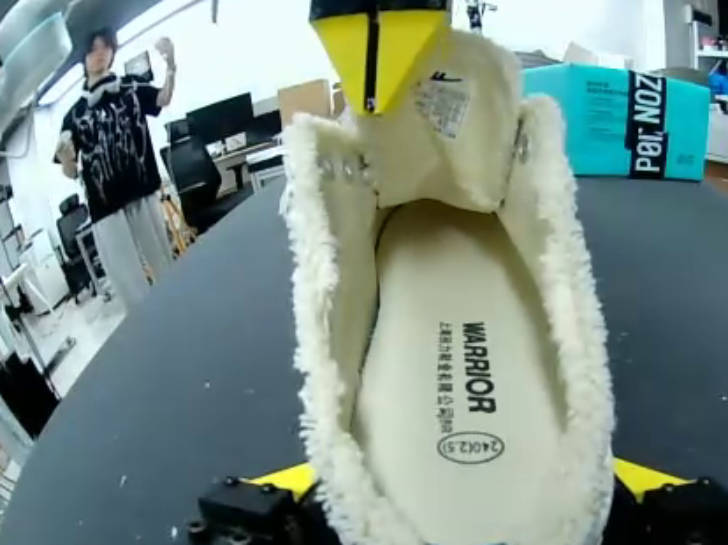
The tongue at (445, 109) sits 4.6 inches from the camera.
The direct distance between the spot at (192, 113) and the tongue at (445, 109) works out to 127.3 inches.
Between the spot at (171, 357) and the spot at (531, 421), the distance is 8.3 inches.
